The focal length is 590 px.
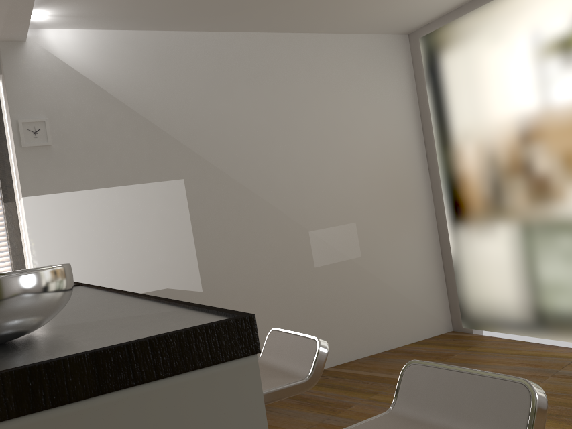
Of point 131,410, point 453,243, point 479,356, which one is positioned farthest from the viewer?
point 453,243

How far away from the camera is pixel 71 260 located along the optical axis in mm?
3977

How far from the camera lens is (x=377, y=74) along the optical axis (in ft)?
17.3

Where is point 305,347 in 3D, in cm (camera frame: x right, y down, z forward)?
(7, 44, 198)

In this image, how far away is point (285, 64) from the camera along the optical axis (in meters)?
4.84

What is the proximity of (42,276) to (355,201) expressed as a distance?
4284 millimetres

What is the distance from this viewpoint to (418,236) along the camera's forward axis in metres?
5.33

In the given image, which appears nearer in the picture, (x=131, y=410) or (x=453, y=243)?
(x=131, y=410)

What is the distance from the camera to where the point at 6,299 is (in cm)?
83

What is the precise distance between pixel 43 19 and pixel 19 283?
3.49 meters

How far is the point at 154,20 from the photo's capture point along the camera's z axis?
4.15 m

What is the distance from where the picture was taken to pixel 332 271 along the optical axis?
4.90m

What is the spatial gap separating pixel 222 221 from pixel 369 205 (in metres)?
1.36

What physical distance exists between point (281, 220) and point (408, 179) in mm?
1334

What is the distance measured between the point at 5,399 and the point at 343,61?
476 centimetres

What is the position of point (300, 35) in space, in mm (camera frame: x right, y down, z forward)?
(117, -1483, 4925)

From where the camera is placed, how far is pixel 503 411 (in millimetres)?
1229

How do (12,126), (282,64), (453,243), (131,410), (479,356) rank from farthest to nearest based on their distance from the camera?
(453,243) → (282,64) → (479,356) → (12,126) → (131,410)

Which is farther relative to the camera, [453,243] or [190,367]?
[453,243]

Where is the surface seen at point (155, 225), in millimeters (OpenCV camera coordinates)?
(-929, 79, 4254)

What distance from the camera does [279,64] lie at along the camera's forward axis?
4.82 meters

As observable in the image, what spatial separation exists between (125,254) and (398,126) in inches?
105

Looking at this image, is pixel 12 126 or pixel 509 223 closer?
pixel 12 126
